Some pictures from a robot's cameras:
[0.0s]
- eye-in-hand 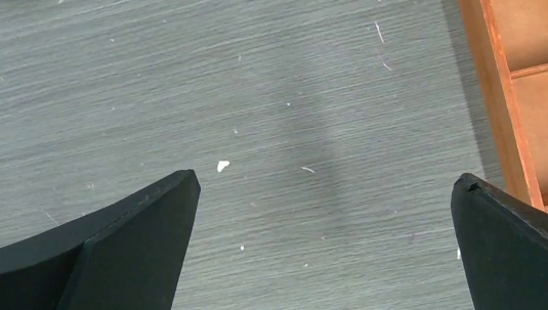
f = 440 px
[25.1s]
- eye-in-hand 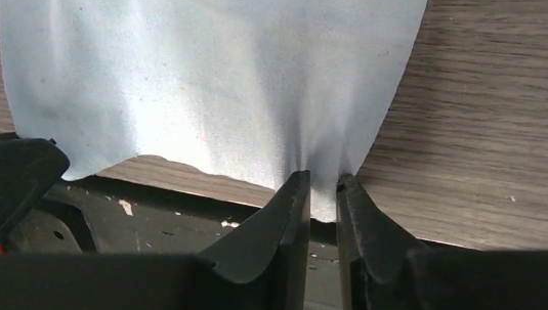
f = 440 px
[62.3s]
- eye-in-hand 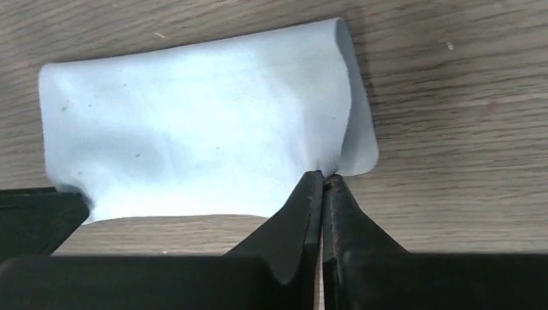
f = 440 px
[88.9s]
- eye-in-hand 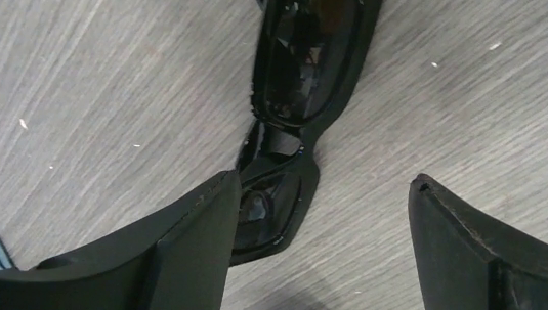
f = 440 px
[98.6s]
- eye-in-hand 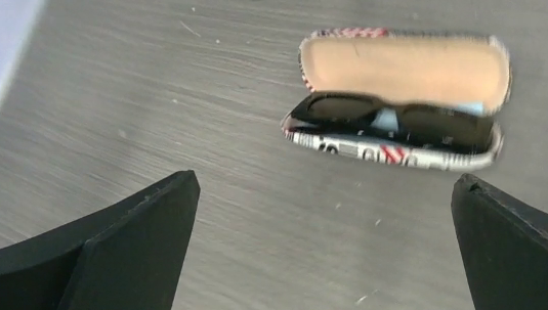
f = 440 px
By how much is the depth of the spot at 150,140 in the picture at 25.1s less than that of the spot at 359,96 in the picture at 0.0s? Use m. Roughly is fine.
0.14

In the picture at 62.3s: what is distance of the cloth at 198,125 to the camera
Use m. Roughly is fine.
0.17

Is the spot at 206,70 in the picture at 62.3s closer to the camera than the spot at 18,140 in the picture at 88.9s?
Yes.

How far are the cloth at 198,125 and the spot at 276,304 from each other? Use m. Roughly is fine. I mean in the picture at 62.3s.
0.13

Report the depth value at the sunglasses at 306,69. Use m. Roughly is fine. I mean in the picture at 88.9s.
0.15

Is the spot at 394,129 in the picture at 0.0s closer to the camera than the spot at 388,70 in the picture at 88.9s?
No.

